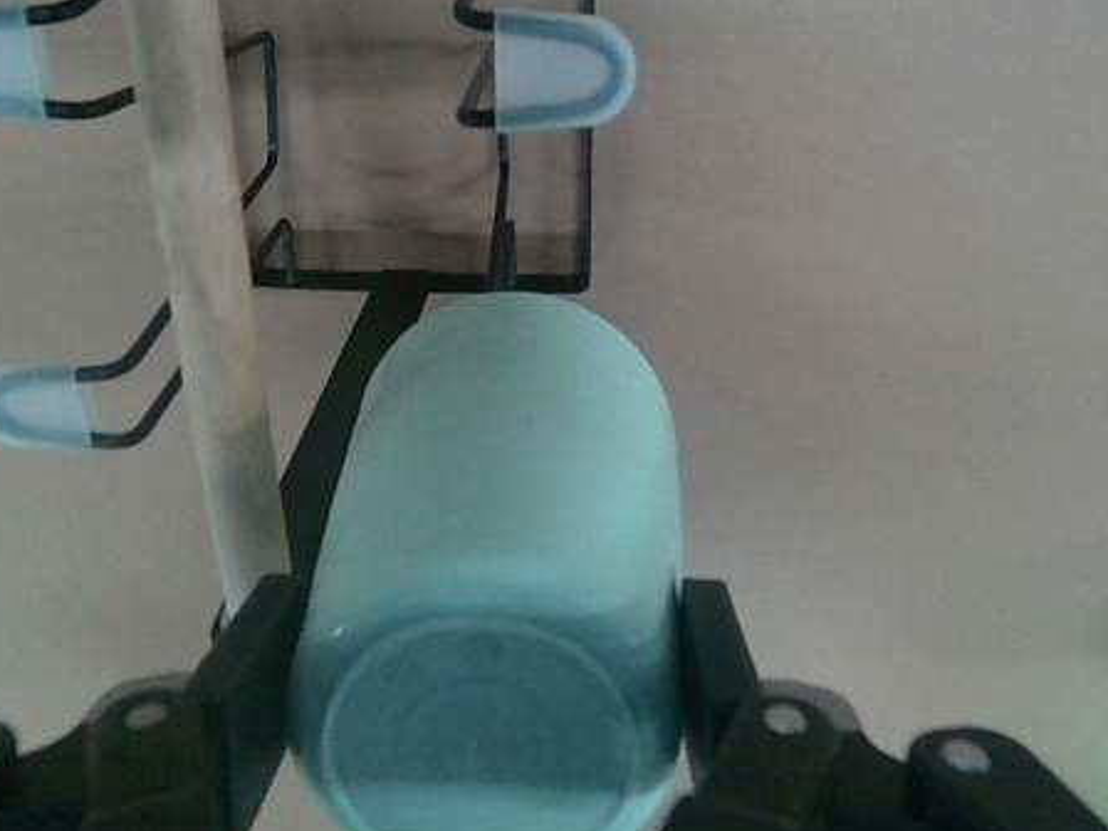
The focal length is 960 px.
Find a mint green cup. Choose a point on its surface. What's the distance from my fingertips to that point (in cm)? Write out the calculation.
Where the fingertips would meet: pixel (499, 624), depth ≈ 16.4 cm
Mint green cup: pixel (495, 545), depth ≈ 13.0 cm
Forward = object depth - fingertip depth = 13.0 - 16.4 = -3.4 cm
Right of the fingertips ≈ 0.2 cm
Down from the fingertips ≈ -2.3 cm
Total distance = √(forward² + right² + down²) = √((-3.4)² + 0.2² + (-2.3)²) = 4.1 cm
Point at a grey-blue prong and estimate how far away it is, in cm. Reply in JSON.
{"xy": [565, 70], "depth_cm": 16.3}
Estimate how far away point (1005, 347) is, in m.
0.35
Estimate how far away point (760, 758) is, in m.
0.11
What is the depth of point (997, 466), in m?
0.38
